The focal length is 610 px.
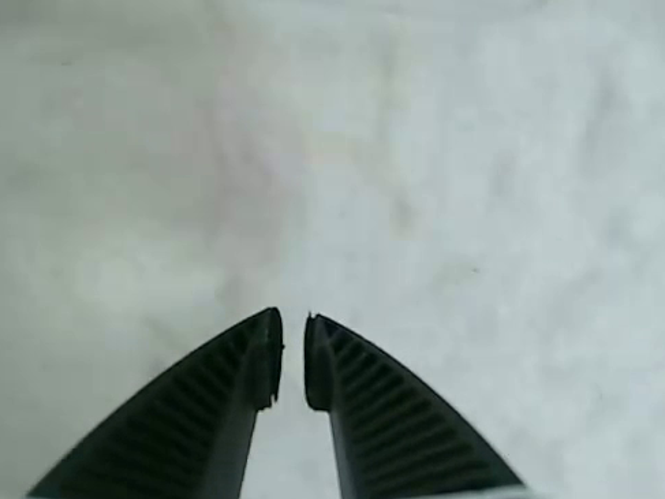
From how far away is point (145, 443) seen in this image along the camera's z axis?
3.68 inches

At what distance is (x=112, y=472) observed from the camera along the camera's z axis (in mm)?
87

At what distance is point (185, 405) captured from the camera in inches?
4.06

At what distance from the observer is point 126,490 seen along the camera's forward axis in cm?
8.4

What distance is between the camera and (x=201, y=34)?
5.21 inches

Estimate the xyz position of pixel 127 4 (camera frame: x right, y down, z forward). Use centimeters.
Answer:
(-4.4, -5.2, 13.0)

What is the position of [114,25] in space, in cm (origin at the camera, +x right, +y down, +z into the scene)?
(-4.7, -4.9, 13.2)

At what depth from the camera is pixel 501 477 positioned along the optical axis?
0.088 m

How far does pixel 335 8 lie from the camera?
0.427 feet

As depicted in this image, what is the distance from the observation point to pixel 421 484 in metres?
0.087

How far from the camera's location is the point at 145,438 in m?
0.095
